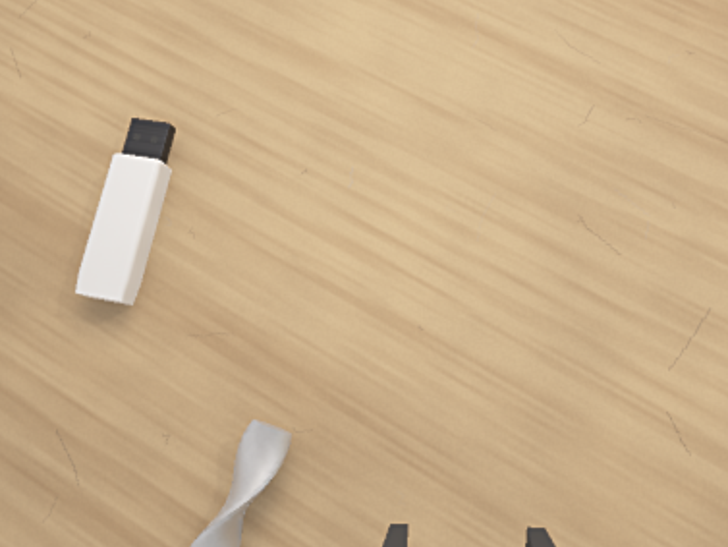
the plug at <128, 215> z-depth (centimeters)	19.8
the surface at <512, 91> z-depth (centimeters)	19.7
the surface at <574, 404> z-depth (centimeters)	17.8
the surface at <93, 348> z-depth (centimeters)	20.1
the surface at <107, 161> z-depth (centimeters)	21.3
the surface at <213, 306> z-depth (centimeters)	19.8
